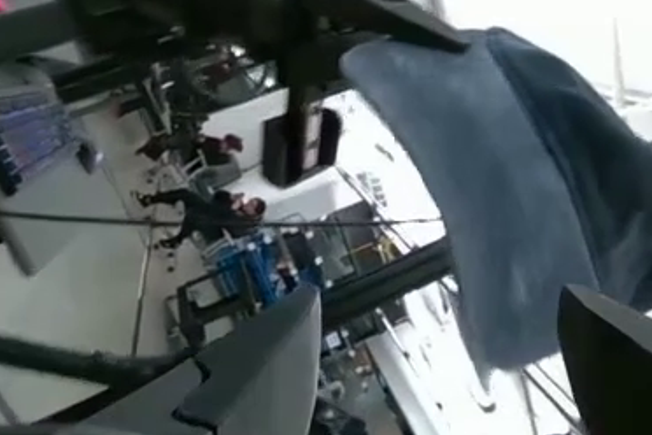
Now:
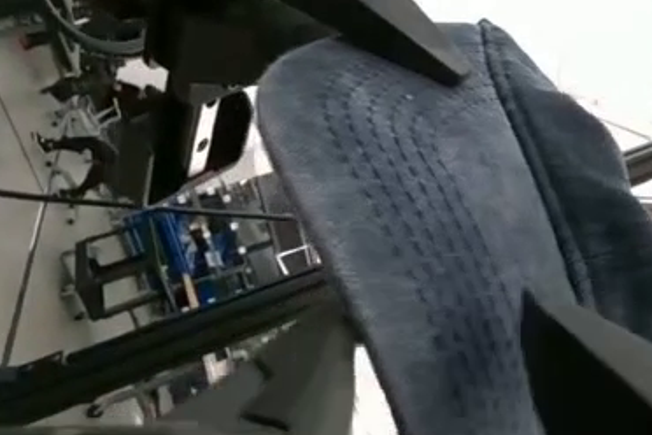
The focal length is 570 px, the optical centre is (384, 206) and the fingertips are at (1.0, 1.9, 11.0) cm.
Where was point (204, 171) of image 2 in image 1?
[315, 165]
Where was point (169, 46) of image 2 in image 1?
[287, 72]
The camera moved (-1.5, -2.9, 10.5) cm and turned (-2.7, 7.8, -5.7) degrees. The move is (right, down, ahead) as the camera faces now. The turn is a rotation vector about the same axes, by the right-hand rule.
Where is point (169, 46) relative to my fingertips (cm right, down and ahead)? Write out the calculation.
In image 1: (287, 72)
Lens distortion: small
With the camera's turn undone = (287, 72) rotated by (2.7, -7.8, 5.7) degrees = (219, 25)
Shift in x = 219 − 169 = 50 px
Pixels from centre = 219 − 384 = -165 px
Depth = (focal length × move right − pixels from centre × move ahead) ÷ shift = (570 × (-1.5) − (-165) × 10.5) ÷ 50 = (-855 − (-1732.5)) ÷ 50 = 877.5 ÷ 50 = 17.6 cm
Right of the camera = (x − centre x) × depth ÷ focal length = (169 − 384) × 17.6 ÷ 570 = -6.6 cm
Down from the camera = (y − centre y) × depth ÷ focal length = (46 − 206) × 17.6 ÷ 570 = -4.9 cm
Offset = (right, down, depth) − fingertips = (-6.6, -4.9, 17.6) − (1.0, 1.9, 11.0) = (-7.6, -6.8, 6.6) cm
Is that point where the fingertips would close? no
